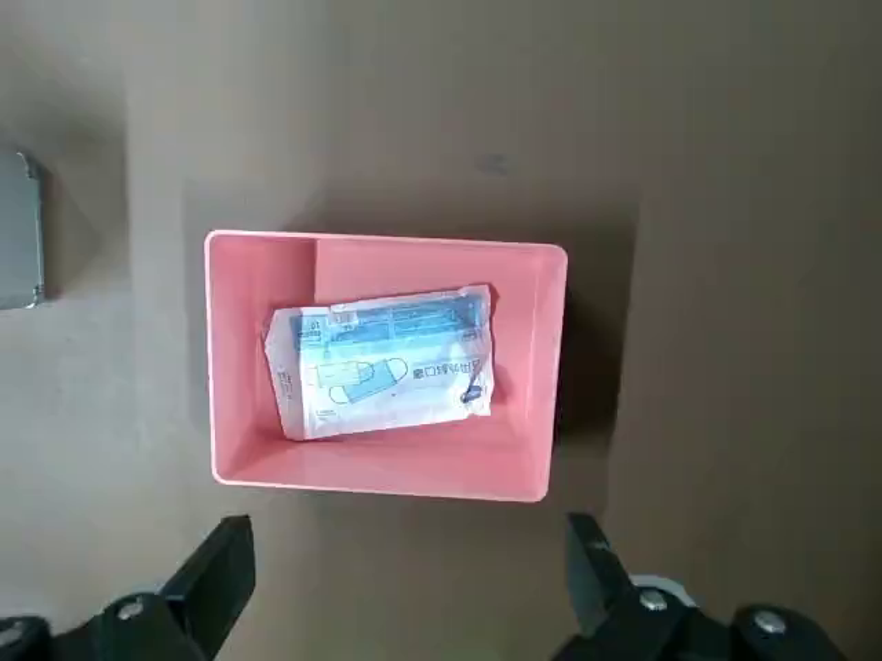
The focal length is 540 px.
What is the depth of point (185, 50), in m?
0.536
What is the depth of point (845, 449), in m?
0.573
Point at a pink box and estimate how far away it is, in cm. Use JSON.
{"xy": [494, 457], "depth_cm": 57.8}
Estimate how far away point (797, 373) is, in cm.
56.2
